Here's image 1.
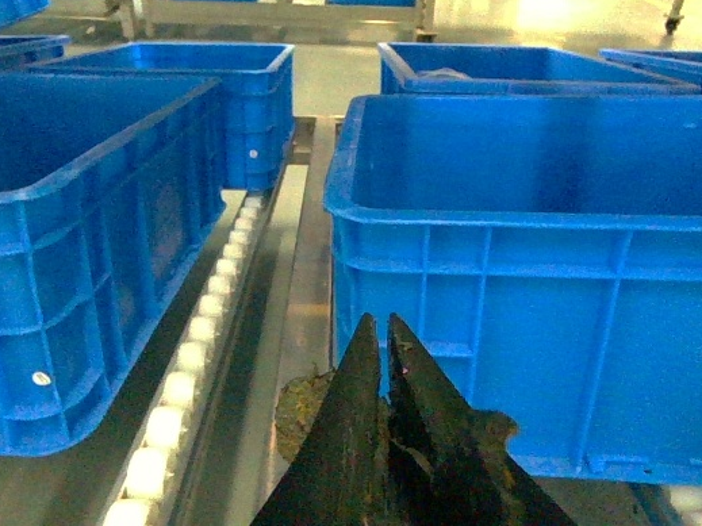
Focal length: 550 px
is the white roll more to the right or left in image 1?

Left

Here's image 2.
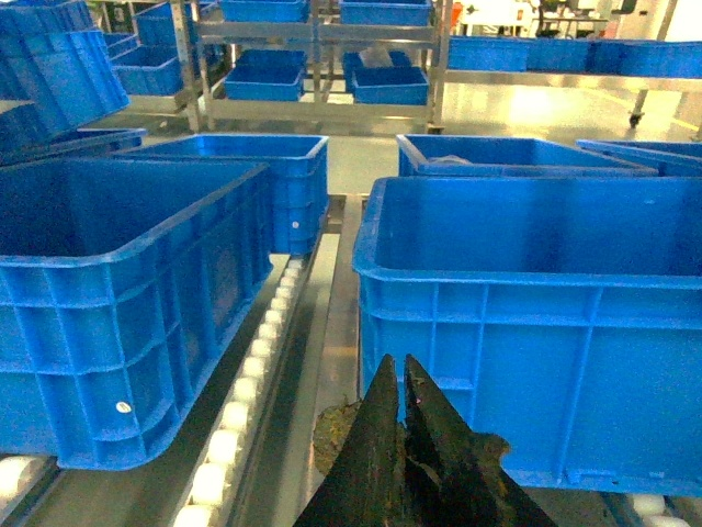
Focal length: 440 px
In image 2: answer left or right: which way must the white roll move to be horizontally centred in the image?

Right

